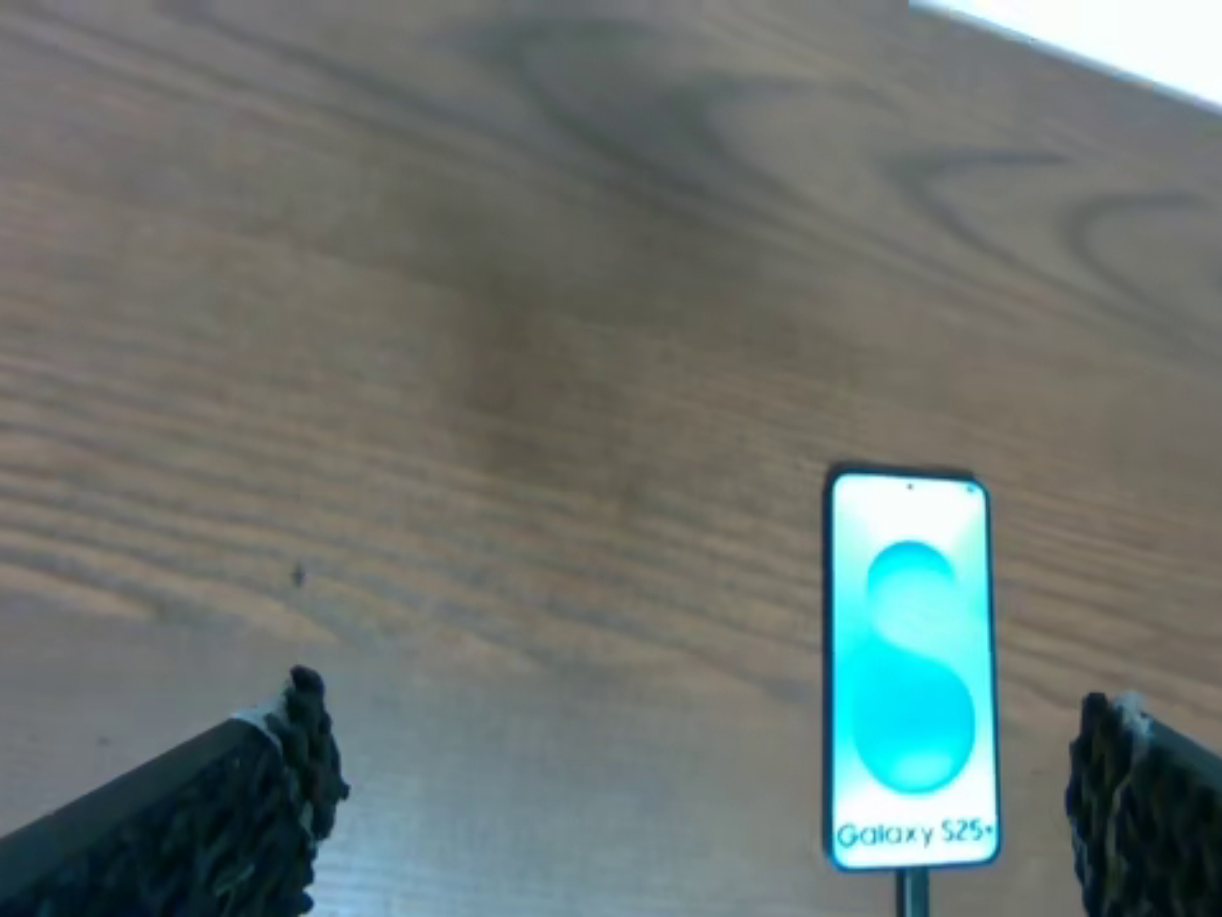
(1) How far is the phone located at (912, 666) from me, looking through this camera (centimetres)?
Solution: 33.7 centimetres.
